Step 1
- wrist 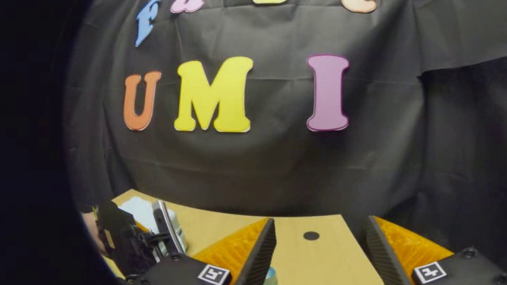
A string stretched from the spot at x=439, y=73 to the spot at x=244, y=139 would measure eight hundred forty millimetres.
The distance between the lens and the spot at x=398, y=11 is six hundred thirty-one millimetres.
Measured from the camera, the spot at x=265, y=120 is seven hundred forty-five millimetres away.
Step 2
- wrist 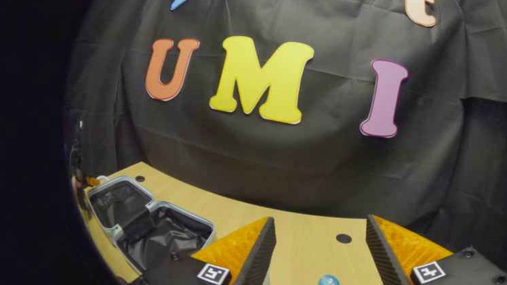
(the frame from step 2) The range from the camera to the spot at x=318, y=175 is seven hundred twenty-six millimetres.
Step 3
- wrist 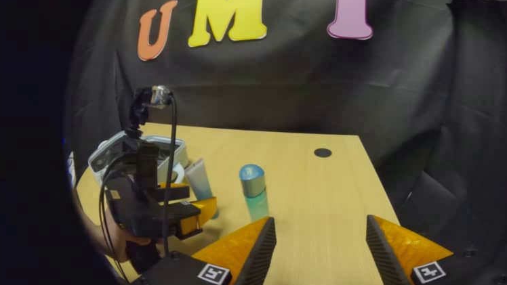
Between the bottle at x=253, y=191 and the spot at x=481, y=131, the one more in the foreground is the bottle at x=253, y=191.
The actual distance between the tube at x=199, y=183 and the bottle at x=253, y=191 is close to one hundred ten millimetres.
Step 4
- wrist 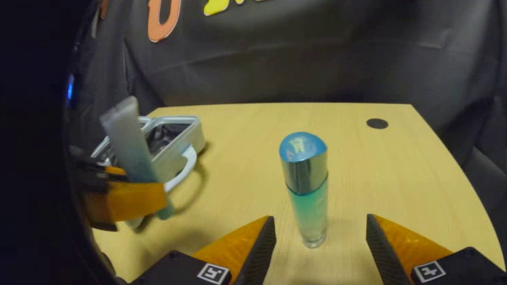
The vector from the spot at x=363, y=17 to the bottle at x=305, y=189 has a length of five hundred forty-five millimetres.
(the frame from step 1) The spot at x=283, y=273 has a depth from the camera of four hundred sixty-three millimetres.
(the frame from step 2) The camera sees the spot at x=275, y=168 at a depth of seven hundred fifty-four millimetres.
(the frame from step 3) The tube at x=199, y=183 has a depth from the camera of three hundred fifty-seven millimetres.
